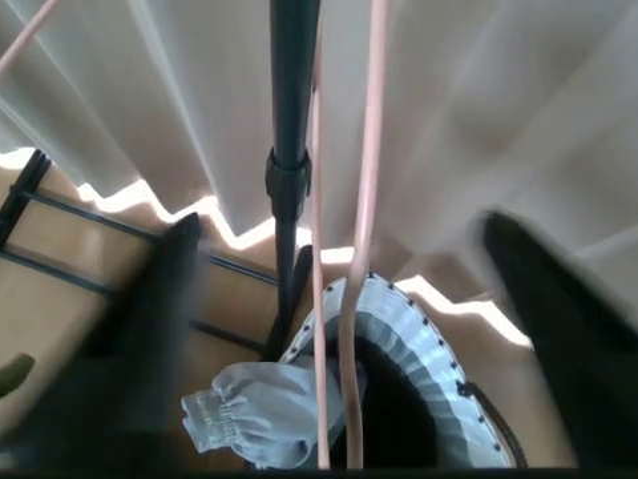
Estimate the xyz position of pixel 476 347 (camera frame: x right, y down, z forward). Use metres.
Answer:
(0.400, 0.275, 1.099)

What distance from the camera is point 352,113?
58.2cm

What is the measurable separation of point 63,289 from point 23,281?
0.10 m

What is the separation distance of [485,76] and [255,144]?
1.354 ft

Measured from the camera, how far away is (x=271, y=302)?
1.04 m

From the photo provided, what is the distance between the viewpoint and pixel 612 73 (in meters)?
0.38

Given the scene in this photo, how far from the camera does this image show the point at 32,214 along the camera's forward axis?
104.9 centimetres

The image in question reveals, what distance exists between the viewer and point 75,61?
1.995 feet

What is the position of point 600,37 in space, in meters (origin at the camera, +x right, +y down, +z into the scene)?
(0.227, -0.162, 0.348)

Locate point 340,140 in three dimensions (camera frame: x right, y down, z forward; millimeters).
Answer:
(33, -147, 646)

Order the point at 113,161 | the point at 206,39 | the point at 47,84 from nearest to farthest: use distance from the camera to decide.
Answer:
1. the point at 206,39
2. the point at 47,84
3. the point at 113,161

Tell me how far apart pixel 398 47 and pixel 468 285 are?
0.71m

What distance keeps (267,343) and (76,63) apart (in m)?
0.68

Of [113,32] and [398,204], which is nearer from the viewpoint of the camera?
[113,32]

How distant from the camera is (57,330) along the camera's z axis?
986 mm

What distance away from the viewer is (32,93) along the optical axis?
700 millimetres

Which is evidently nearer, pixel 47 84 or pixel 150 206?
pixel 47 84

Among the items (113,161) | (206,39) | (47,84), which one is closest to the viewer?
(206,39)

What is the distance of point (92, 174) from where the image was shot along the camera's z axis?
3.190 ft

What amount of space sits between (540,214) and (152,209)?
86.5cm

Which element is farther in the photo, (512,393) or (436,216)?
(512,393)

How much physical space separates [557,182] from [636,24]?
25.7cm

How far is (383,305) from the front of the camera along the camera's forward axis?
697mm
